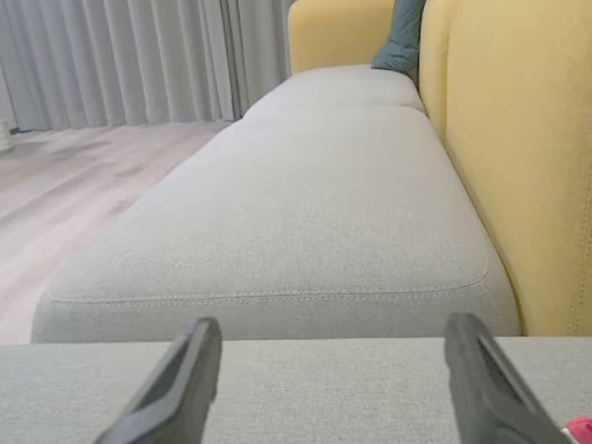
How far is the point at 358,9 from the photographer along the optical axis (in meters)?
2.642

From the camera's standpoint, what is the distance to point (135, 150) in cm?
310.9

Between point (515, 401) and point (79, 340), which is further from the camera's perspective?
point (79, 340)

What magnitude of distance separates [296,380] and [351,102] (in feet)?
4.391

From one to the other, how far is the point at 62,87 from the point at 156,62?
67.6 cm

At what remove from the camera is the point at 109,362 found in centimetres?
42.6

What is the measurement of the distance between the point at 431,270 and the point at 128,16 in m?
3.605

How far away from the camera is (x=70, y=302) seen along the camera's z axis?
0.633 metres

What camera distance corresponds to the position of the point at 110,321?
61.2 cm

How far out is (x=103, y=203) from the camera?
218.0 cm

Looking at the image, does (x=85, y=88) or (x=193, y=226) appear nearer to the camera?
(x=193, y=226)

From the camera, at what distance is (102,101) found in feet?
12.841

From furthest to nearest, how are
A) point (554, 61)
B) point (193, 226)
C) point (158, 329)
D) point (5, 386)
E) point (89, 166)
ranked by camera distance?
point (89, 166)
point (193, 226)
point (158, 329)
point (554, 61)
point (5, 386)

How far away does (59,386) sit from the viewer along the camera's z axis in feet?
1.285

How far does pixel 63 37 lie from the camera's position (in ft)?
12.469

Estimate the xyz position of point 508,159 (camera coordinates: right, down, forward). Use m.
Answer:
(0.259, -0.075, 0.676)

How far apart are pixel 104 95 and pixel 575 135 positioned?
149.87 inches

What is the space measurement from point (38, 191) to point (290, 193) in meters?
2.006

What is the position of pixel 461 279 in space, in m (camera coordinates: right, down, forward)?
(0.177, 0.061, 0.583)

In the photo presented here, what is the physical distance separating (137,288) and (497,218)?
0.460 meters

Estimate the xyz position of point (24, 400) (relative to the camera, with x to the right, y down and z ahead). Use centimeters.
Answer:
(-18.5, 12.2, 37.6)

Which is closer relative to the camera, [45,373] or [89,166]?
[45,373]

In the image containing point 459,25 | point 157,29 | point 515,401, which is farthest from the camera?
point 157,29
